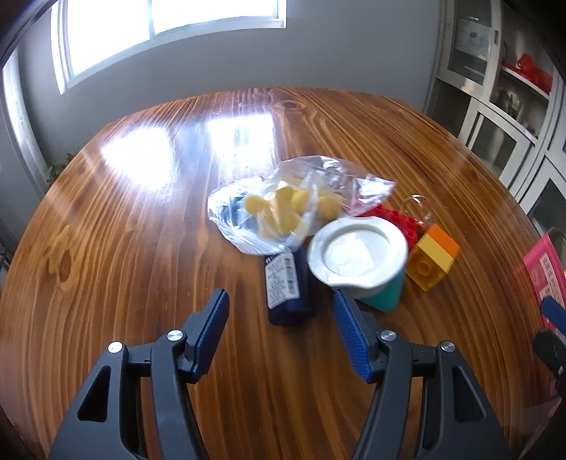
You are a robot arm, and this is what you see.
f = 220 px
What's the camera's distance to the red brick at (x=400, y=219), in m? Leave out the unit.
0.163

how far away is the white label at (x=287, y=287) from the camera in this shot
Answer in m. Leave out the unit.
0.121

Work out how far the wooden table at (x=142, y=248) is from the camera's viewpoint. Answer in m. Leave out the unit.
0.169

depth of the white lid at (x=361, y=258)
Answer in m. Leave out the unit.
0.126

